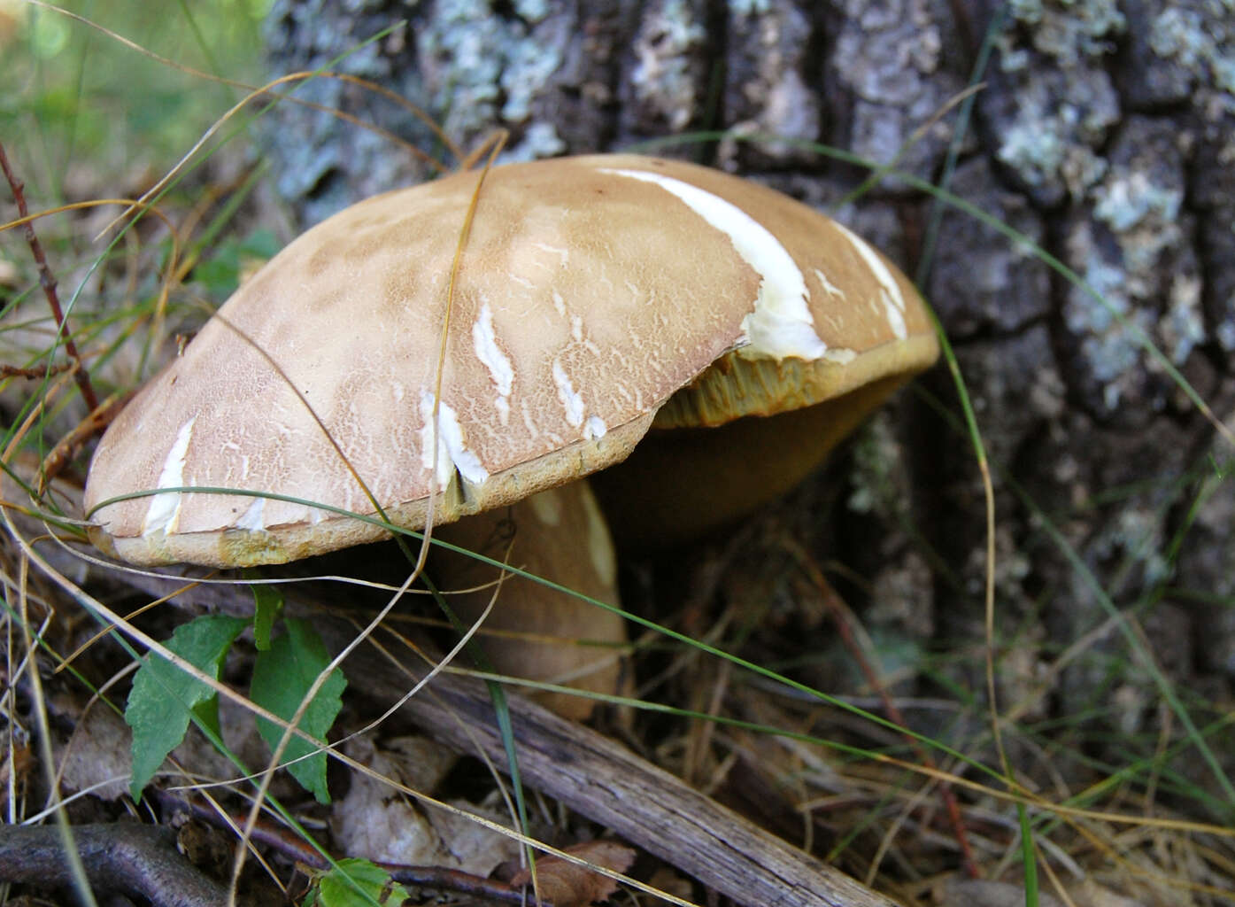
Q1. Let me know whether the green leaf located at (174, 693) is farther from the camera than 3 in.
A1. Yes

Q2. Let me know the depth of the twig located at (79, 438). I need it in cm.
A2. 18.3 cm

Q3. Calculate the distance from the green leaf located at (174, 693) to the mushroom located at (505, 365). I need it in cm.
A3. 6.9 cm

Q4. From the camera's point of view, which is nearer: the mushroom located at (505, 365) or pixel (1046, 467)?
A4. The mushroom located at (505, 365)

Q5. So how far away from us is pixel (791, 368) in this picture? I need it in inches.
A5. 6.1 in

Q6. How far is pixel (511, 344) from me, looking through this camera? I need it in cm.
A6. 13.8 cm

